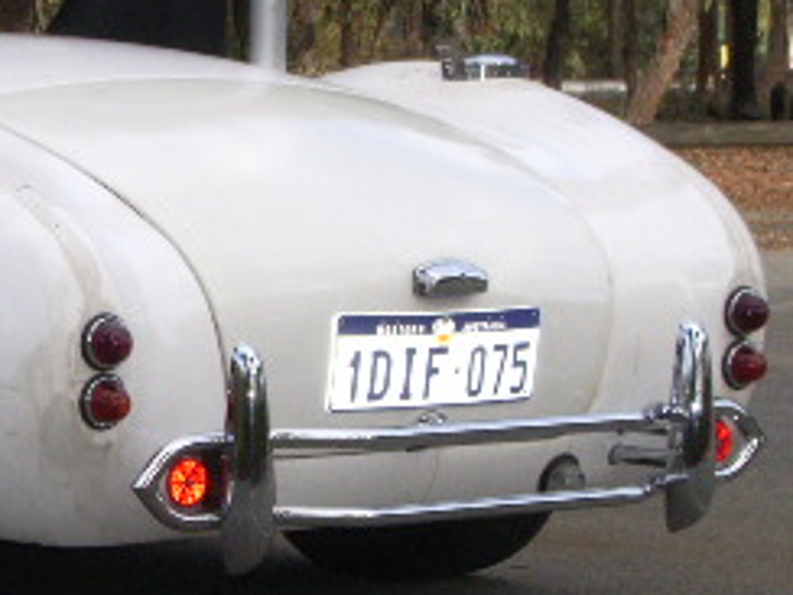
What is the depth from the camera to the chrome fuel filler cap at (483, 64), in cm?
581.5
